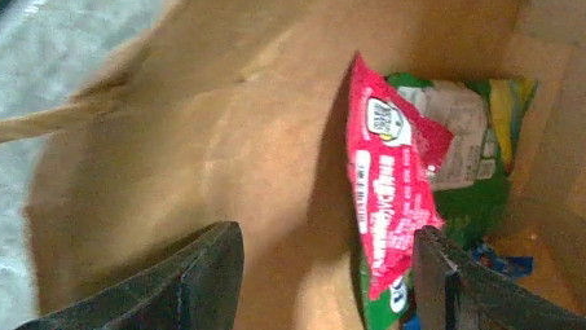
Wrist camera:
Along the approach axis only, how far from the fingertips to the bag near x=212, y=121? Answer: 1.2 centimeters
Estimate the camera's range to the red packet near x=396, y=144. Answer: 21.0 centimeters
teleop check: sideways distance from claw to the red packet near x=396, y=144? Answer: 2.3 centimeters to the right
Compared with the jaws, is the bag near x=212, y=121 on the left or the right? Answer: left
